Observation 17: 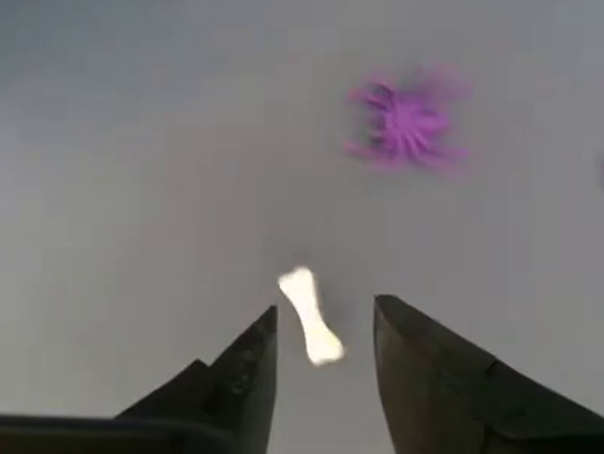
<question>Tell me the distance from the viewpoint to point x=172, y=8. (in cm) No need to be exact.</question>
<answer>13 cm</answer>
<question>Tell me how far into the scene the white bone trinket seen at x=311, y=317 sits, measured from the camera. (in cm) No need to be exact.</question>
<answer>13 cm</answer>
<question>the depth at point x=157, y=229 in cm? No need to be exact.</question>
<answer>13 cm</answer>
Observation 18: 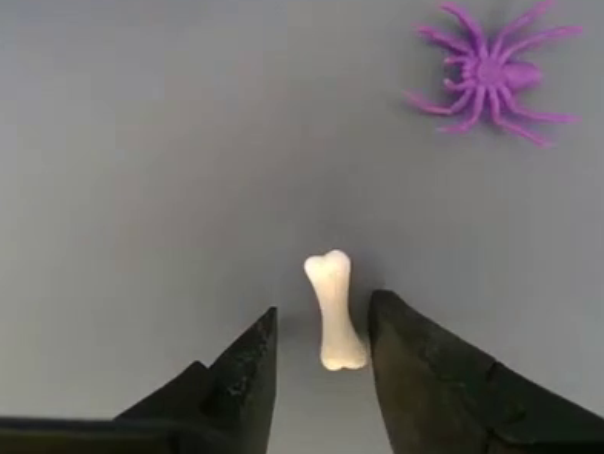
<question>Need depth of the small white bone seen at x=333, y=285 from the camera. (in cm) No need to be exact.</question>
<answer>10 cm</answer>
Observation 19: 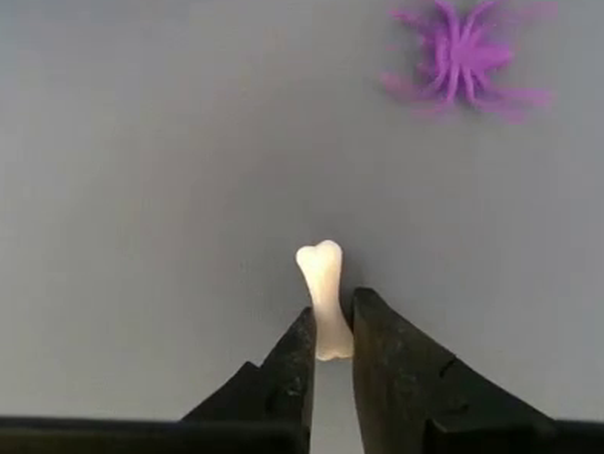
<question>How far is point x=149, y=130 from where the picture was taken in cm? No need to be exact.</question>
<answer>10 cm</answer>
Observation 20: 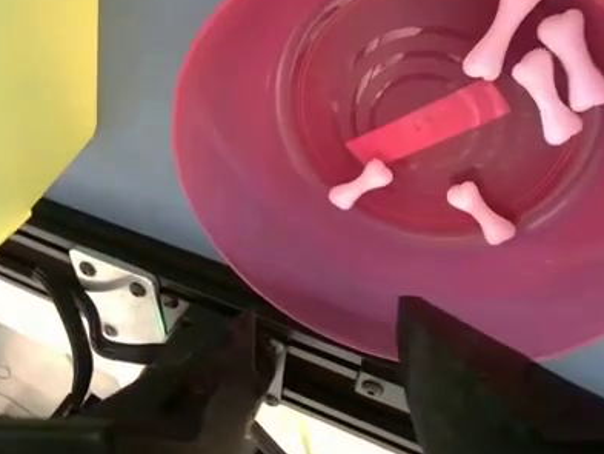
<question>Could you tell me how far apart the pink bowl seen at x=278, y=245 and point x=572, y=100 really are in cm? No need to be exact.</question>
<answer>9 cm</answer>
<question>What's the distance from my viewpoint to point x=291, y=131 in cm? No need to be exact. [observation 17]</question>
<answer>13 cm</answer>
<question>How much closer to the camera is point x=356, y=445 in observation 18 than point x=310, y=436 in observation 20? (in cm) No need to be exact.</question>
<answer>21 cm</answer>
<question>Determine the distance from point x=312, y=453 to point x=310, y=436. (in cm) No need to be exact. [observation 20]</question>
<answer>3 cm</answer>
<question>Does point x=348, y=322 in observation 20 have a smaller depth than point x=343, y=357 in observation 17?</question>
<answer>No</answer>
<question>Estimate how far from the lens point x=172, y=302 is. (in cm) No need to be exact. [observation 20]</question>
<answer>24 cm</answer>
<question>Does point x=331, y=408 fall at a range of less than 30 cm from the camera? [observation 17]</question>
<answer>Yes</answer>
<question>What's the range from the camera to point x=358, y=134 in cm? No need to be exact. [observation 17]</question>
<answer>13 cm</answer>
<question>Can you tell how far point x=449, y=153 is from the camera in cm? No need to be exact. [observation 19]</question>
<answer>10 cm</answer>
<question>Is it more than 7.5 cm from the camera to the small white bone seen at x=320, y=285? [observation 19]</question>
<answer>Yes</answer>
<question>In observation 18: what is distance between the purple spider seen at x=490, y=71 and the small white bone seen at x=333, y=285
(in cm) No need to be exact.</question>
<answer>5 cm</answer>
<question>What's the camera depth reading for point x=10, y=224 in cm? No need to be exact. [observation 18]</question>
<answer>10 cm</answer>
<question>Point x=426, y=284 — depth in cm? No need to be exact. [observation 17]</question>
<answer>13 cm</answer>
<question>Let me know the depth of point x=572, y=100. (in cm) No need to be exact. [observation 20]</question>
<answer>12 cm</answer>
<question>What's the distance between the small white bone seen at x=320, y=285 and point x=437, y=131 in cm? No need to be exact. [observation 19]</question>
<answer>4 cm</answer>
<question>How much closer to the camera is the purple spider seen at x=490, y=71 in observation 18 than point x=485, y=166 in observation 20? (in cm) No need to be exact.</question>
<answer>6 cm</answer>
